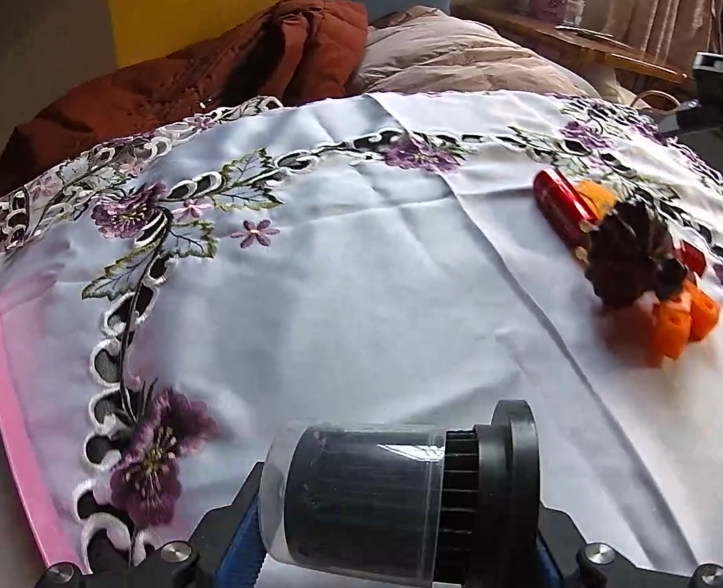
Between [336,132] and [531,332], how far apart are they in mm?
253

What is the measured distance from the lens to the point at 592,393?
17.1cm

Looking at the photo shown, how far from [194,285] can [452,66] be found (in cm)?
53.1

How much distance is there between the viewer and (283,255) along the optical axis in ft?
0.773

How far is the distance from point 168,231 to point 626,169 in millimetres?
405

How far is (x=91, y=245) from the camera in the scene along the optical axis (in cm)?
25.5

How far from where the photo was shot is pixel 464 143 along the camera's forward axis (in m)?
0.343

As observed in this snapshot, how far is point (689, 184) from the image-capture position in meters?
0.351

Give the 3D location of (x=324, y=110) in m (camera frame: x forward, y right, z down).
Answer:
(0.391, -0.038, -0.184)

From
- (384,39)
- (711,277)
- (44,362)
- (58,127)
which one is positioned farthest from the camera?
(384,39)

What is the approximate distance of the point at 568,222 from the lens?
0.254m

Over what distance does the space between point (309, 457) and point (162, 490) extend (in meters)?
0.090

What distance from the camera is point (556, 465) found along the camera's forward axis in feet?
0.480

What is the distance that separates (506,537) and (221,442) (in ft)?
0.390

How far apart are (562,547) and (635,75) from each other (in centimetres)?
134.6

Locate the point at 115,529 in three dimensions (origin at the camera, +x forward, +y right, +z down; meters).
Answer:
(0.131, -0.105, 0.092)

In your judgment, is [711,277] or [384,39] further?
[384,39]

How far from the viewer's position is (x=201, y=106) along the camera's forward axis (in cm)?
54.2

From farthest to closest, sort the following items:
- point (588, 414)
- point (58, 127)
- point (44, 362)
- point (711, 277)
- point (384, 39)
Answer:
point (384, 39)
point (58, 127)
point (711, 277)
point (44, 362)
point (588, 414)

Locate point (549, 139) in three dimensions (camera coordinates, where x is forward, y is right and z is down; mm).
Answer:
(367, 181, -159)

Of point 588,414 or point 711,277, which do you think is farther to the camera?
point 711,277

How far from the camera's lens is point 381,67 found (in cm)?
58.7

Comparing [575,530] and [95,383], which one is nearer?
[575,530]
